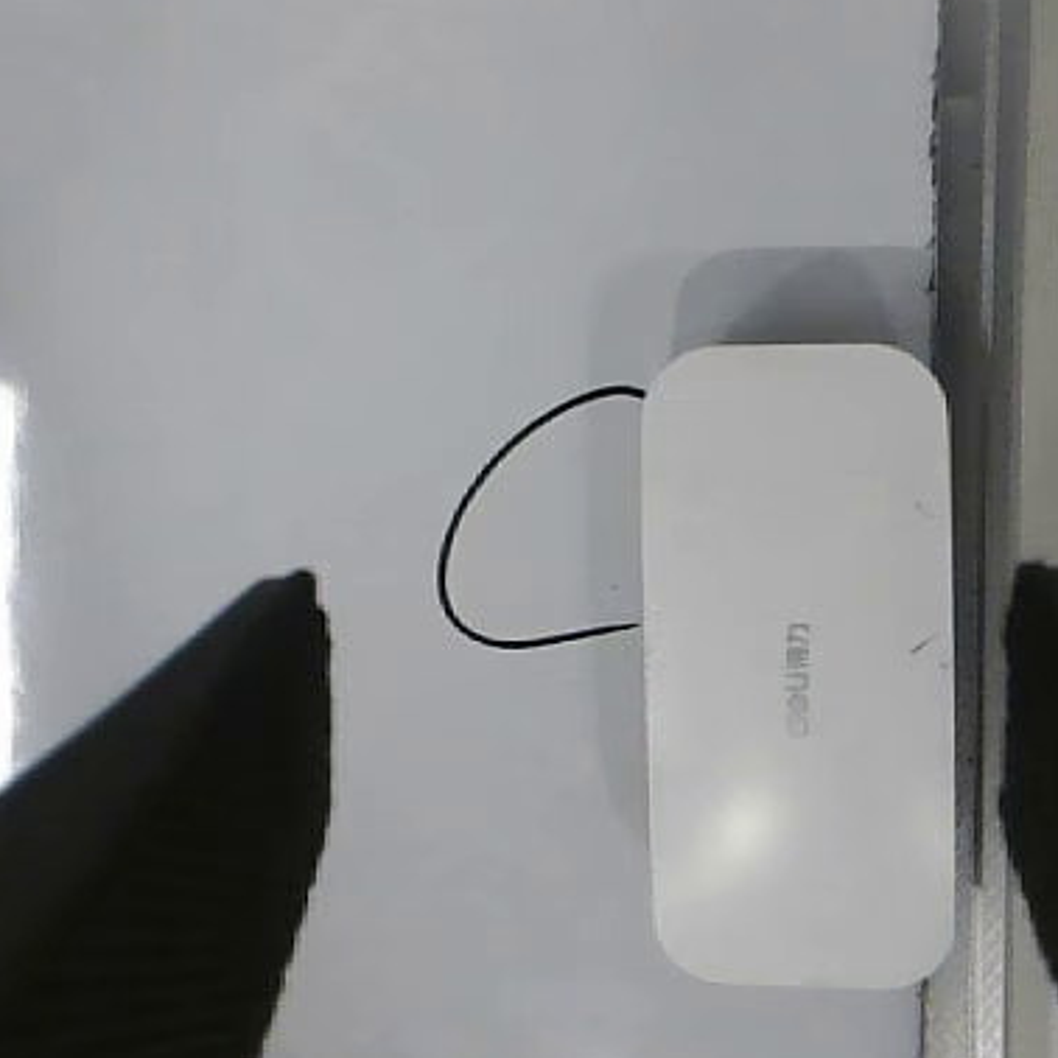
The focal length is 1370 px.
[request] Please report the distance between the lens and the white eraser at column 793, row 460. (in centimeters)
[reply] Looks like 27.7 cm.
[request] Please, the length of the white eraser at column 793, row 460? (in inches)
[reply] It's about 5.2 in long.
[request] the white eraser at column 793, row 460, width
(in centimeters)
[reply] I'd put it at 6.2 cm.
